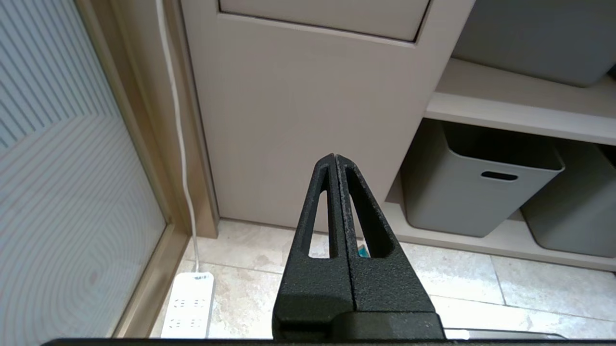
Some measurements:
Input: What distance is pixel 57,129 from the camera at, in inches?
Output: 14.7 in, roughly.
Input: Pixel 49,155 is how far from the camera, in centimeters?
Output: It's about 37.1 cm away.
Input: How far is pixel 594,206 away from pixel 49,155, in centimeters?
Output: Estimated: 103.6 cm.
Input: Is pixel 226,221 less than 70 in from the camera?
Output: Yes.
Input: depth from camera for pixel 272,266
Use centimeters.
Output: Maybe 81.5 cm.
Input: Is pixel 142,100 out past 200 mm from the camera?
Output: Yes.
